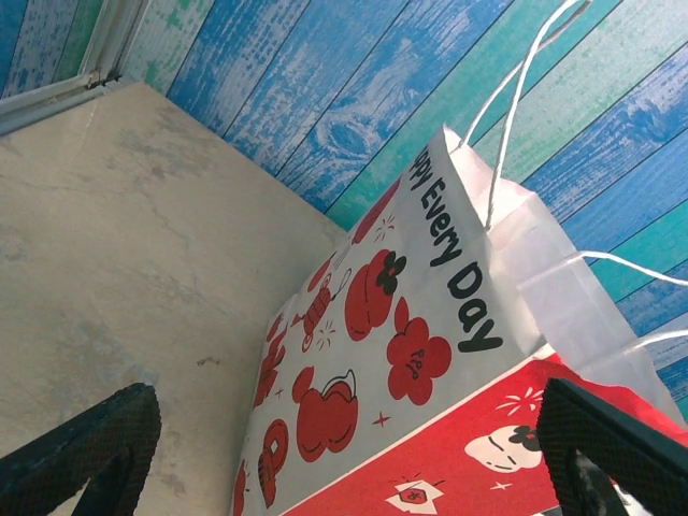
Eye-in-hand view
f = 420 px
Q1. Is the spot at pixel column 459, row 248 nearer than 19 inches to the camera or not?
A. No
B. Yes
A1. B

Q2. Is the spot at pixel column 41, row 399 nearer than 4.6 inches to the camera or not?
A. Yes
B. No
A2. B

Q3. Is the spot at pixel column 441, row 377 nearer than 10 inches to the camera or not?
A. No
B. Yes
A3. B

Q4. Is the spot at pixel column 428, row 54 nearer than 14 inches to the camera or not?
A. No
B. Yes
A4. A

